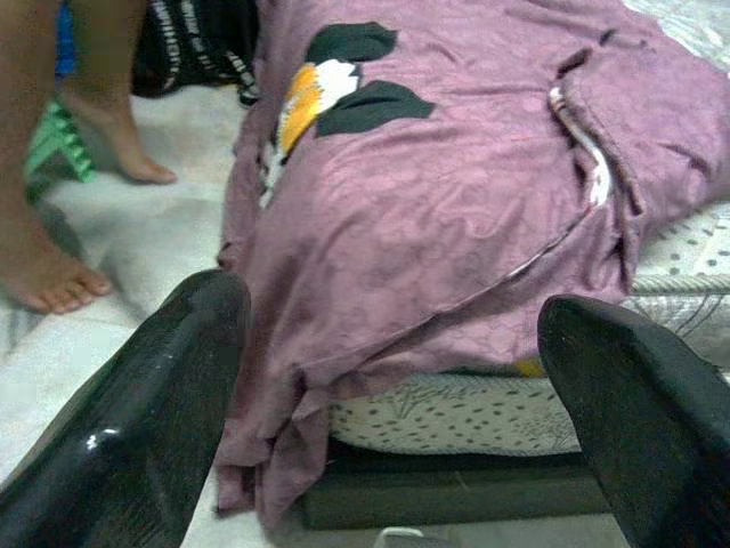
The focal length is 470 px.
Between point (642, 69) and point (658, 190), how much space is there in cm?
16.8

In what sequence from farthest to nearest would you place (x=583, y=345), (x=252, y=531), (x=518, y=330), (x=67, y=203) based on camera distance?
(x=67, y=203) → (x=252, y=531) → (x=518, y=330) → (x=583, y=345)

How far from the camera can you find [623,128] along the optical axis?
287 mm

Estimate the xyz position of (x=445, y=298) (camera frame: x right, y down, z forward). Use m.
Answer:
(0.041, 0.013, 0.244)

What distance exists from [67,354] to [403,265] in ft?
2.05

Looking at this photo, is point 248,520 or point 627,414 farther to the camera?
point 248,520

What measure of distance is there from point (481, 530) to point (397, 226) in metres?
0.47

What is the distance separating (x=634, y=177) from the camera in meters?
0.25

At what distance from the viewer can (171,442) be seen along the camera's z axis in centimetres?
6.4

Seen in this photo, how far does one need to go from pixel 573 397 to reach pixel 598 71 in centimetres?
34.8

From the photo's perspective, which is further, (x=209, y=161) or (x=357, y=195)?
(x=209, y=161)

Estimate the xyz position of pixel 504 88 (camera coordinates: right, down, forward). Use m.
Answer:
(0.122, -0.164, 0.410)

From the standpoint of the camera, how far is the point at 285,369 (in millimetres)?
293

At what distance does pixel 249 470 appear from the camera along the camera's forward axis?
0.51 meters

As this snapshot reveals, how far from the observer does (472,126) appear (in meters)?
0.34

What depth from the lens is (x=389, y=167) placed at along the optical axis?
0.30 m

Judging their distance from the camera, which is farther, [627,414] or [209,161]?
[209,161]

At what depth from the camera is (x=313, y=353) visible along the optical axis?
0.27 m

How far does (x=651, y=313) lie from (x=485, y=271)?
4.86 inches

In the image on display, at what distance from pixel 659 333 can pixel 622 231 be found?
0.20m

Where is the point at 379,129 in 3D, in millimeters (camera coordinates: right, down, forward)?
(8, -104, 336)

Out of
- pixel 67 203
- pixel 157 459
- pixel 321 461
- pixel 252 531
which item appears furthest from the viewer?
pixel 67 203

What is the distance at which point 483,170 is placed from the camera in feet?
0.90
